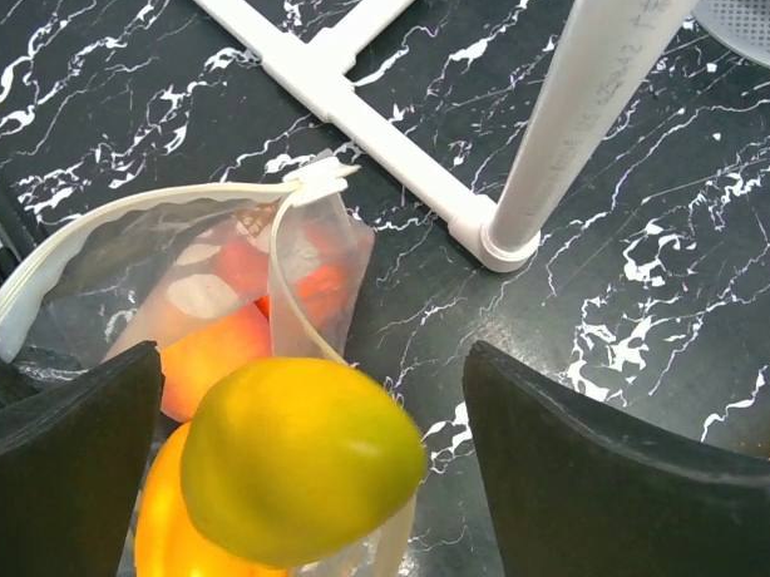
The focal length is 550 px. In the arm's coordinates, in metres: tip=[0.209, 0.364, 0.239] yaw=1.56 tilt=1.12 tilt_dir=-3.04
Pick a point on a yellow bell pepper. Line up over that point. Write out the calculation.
Yellow bell pepper: pixel (174, 552)
Going straight down, the gripper lands at: (385, 386)
Offset right in the image ~ -0.072 m
Offset up in the image ~ -0.071 m
Image right, in the arm's axes = (cos(yaw), sin(yaw)) = (cos(1.56), sin(1.56)) = (0.011, 1.000)
Image up, in the arm's axes = (-sin(yaw), cos(yaw)) = (-1.000, 0.011)
Move = offset right * image right + offset up * image up = -0.072 * (0.011, 1.000) + (-0.071) * (-1.000, 0.011) = (0.070, -0.073) m
Target = tip + move = (0.209, 0.364) + (0.070, -0.073) = (0.279, 0.291) m
Distance to move = sqrt(0.070**2 + (-0.073)**2) = 0.101 m
Lined up before moving (within 0.02 m)? 0.101 >= 0.02, so no
